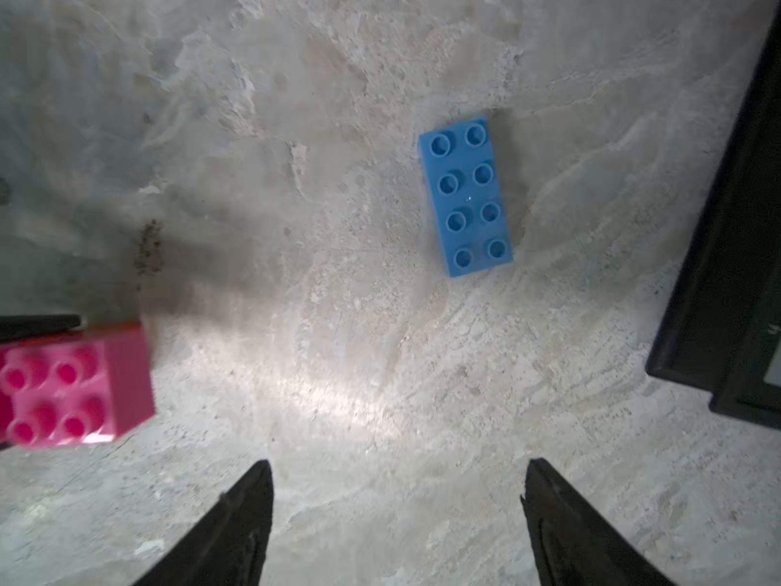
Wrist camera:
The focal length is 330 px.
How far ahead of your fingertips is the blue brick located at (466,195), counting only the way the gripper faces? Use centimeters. 8.9 centimeters.
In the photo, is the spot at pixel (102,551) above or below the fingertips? Below.
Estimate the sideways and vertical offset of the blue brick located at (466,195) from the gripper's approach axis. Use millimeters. 32 millimeters right and 57 millimeters up.
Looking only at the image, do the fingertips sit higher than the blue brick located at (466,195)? No.
